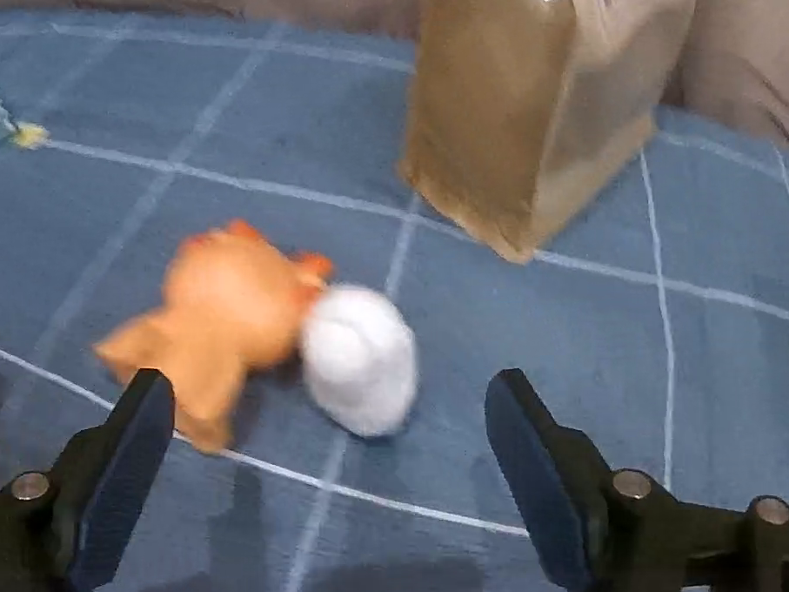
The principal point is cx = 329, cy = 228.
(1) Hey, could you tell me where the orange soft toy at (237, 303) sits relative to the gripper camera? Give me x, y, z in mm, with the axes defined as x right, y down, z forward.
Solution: (-30, 22, 172)
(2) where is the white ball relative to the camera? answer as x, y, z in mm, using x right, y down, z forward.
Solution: (9, 32, 159)
